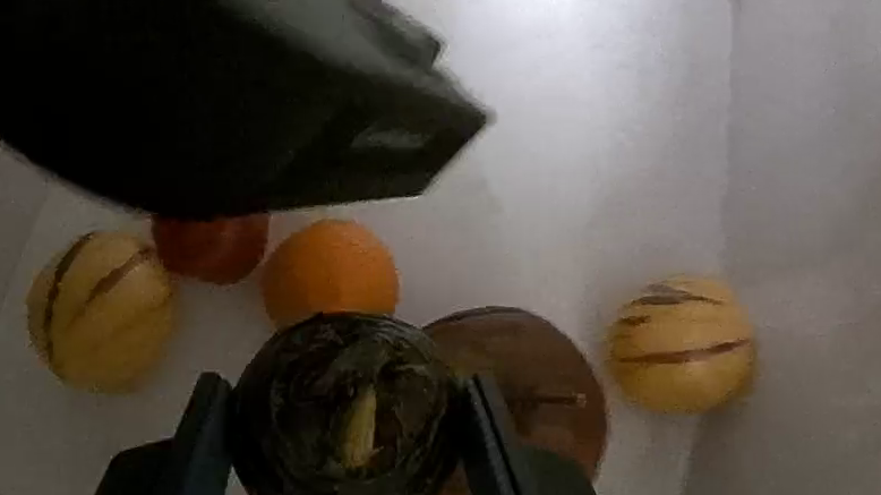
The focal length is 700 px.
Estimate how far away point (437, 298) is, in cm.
21.7
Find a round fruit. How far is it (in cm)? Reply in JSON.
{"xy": [99, 307], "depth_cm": 18.3}
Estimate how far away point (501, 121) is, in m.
0.237
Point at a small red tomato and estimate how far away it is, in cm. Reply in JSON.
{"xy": [224, 250], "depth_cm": 19.7}
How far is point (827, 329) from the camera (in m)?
0.151
